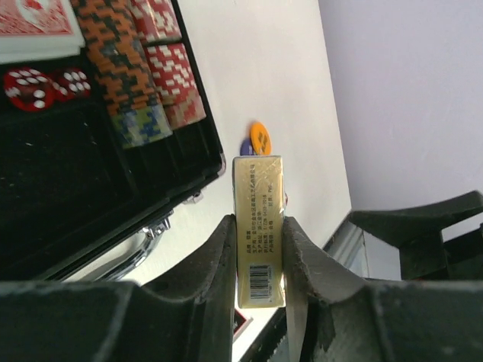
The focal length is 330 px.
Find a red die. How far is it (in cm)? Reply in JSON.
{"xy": [28, 83], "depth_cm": 17.9}
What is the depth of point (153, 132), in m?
0.228
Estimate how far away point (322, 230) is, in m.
0.611
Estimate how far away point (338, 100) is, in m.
0.760
